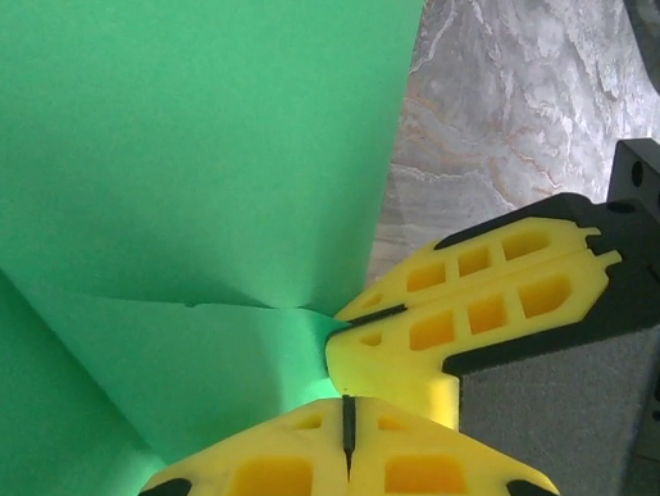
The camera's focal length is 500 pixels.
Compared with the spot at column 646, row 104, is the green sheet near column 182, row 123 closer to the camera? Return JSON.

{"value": true}

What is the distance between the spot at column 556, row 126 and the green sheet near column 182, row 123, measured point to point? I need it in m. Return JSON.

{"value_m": 0.173}

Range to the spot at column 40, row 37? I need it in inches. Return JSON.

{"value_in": 2.8}

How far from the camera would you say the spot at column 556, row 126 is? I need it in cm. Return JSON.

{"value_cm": 20.8}

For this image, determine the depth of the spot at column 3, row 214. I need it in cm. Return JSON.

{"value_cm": 7.4}

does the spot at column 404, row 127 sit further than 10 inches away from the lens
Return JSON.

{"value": false}

